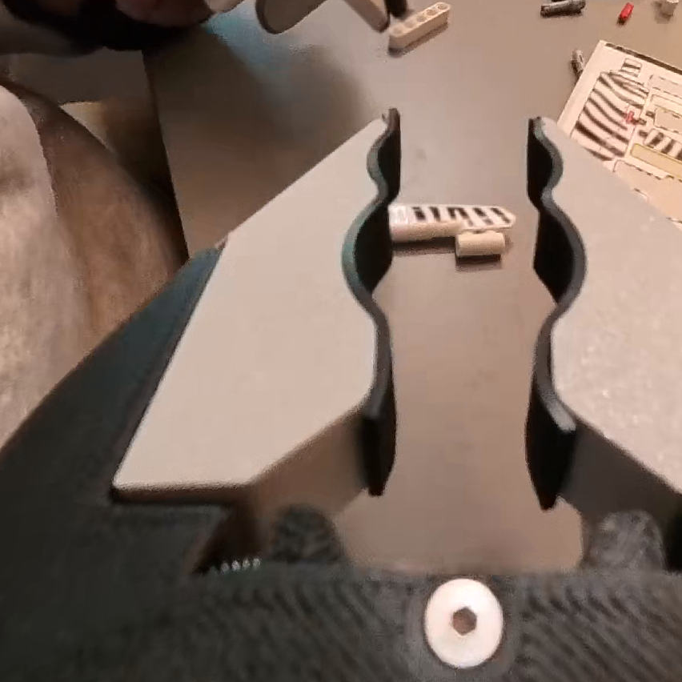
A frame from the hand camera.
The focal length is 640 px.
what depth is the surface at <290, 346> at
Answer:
Approximately 8.3 centimeters.
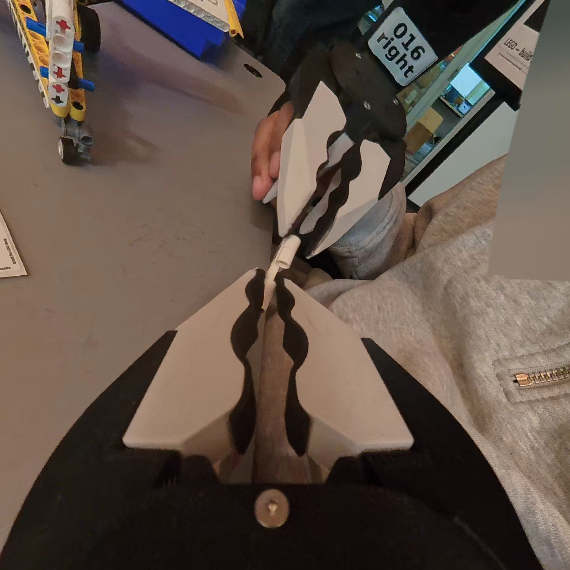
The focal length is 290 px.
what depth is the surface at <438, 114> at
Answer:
Approximately 367.4 centimeters.
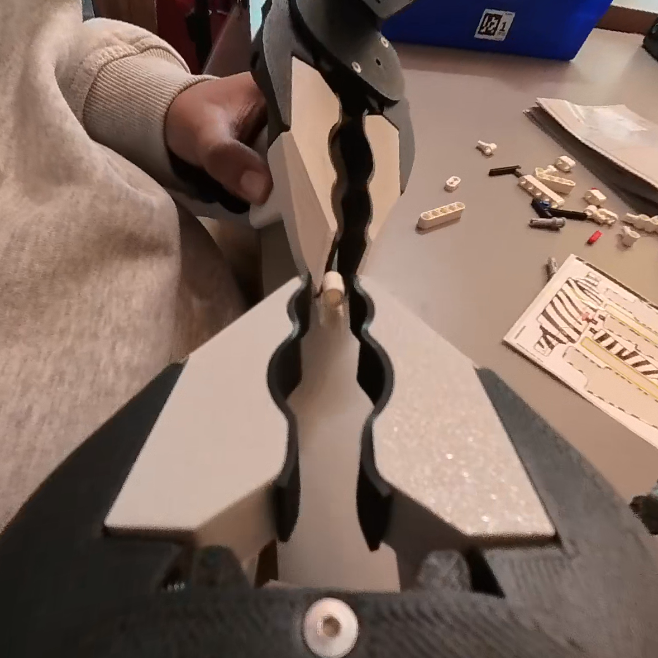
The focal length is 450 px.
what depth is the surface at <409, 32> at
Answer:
Approximately 50.2 centimeters.
